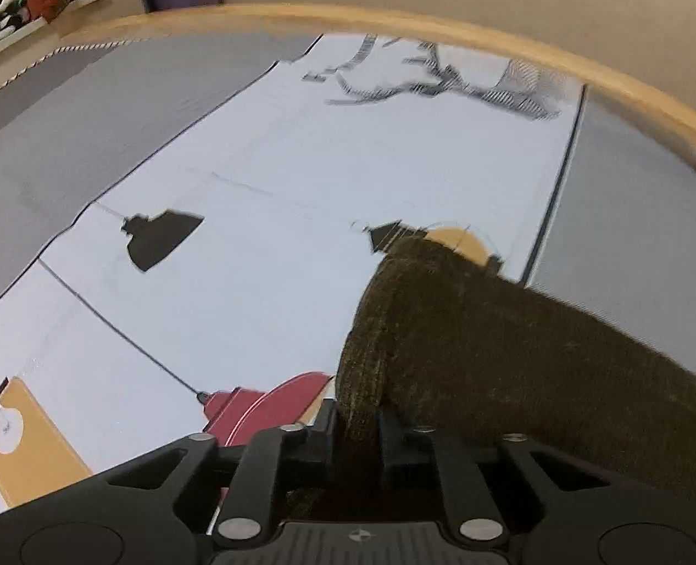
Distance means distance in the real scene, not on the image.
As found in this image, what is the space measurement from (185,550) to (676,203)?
0.395 meters

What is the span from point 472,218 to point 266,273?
0.132 m

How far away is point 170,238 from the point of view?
0.260m

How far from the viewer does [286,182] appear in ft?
0.941

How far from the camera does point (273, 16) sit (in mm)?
499

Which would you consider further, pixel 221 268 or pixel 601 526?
pixel 221 268

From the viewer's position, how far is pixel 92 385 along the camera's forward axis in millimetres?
191

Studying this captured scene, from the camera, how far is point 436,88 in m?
0.374

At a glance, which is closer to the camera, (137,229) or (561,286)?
(561,286)

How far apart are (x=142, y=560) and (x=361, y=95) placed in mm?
391

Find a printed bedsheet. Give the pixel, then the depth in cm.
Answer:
(256, 191), 28.2 cm

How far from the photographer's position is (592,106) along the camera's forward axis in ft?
1.199

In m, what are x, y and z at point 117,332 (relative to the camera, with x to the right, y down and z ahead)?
(-0.136, 0.027, 0.213)

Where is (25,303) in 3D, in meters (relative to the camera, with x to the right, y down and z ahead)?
(-0.240, 0.010, 0.236)

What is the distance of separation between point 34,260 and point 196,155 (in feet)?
0.544

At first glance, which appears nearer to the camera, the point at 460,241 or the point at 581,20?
the point at 460,241

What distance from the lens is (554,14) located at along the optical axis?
60.2cm

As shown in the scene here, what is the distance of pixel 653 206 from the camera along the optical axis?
10.36 inches
